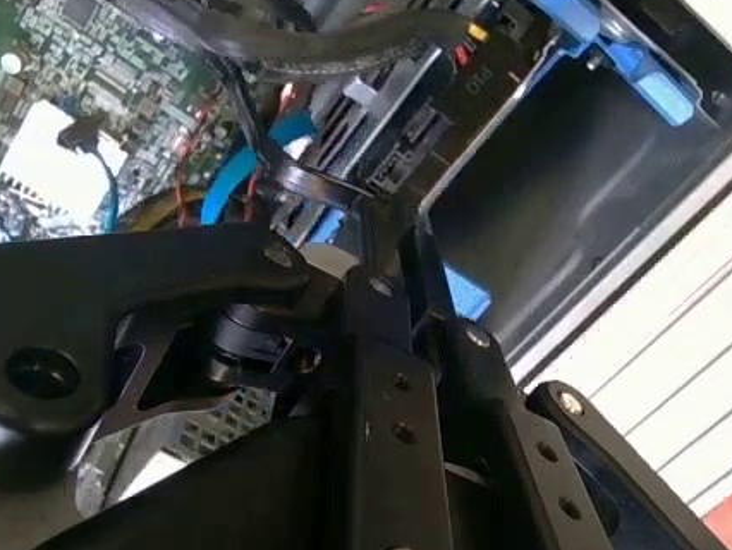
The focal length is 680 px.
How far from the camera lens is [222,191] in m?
0.21

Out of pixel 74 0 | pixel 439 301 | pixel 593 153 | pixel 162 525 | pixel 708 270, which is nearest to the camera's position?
pixel 162 525

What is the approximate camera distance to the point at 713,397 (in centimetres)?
39.7

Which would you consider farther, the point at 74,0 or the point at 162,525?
the point at 74,0

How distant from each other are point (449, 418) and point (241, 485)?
4.6 cm

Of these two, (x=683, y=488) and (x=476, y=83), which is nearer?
(x=476, y=83)

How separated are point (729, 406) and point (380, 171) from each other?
0.32 metres

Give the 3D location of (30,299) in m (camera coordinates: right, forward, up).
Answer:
(-0.038, 0.077, -0.003)

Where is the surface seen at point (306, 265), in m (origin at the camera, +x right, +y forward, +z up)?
(-0.010, 0.115, 0.002)

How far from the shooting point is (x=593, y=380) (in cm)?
39.2

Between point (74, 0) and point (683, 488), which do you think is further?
point (683, 488)

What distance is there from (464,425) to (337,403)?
2.6 centimetres

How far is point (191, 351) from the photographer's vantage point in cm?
10.6

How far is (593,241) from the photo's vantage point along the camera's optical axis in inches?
7.75

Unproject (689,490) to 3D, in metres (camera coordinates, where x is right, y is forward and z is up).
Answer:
(0.208, 0.435, -0.139)

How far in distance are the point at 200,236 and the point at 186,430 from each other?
0.13 m

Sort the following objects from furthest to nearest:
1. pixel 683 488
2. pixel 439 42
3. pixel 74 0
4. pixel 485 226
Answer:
pixel 683 488 → pixel 74 0 → pixel 485 226 → pixel 439 42

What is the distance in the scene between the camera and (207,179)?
317 millimetres

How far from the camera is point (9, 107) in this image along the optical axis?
30.4 centimetres

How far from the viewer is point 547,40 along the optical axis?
0.546ft

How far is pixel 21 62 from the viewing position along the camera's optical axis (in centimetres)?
29.4

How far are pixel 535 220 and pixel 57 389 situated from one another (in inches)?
7.35
